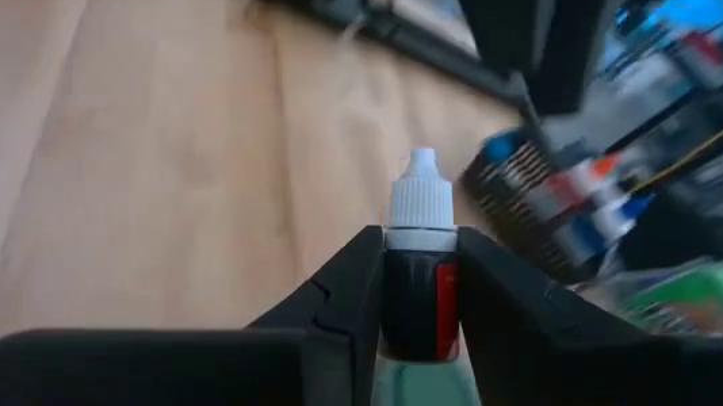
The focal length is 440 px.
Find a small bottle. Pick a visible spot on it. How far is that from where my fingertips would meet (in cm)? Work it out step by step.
Where the fingertips would meet: at (428, 242), depth: about 10.9 cm
Small bottle: at (420, 265), depth: about 9.6 cm
Ahead = object depth - fingertip depth = 9.6 - 10.9 = -1.3 cm
Right of the fingertips: about -0.3 cm
Down from the fingertips: about 0.3 cm
Distance = sqrt(ahead^2 + right^2 + down^2) = sqrt((-1.3)^2 + (-0.3)^2 + 0.3^2) = 1.4 cm
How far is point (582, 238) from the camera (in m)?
0.372
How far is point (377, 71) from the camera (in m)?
0.464
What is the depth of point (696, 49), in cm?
280.5
